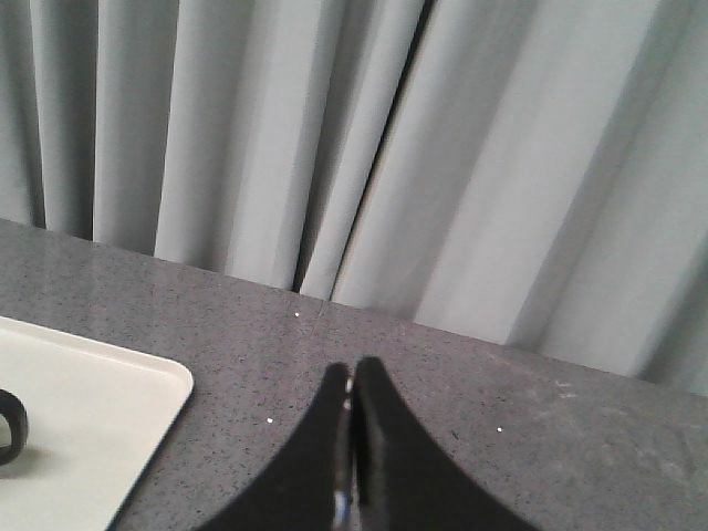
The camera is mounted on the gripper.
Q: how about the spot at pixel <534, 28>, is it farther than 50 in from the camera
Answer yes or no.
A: No.
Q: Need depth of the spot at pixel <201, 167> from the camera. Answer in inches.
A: 26.2 in.
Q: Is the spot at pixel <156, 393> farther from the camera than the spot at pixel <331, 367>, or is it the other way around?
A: The spot at pixel <156, 393>.
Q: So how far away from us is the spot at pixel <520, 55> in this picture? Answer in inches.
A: 23.6 in.
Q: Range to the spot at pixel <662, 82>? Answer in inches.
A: 23.4 in.
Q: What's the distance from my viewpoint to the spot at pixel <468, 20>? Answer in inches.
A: 22.3 in.
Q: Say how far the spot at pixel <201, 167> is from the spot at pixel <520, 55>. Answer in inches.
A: 15.3 in.
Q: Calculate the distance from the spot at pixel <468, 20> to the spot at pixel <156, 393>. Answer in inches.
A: 18.8 in.
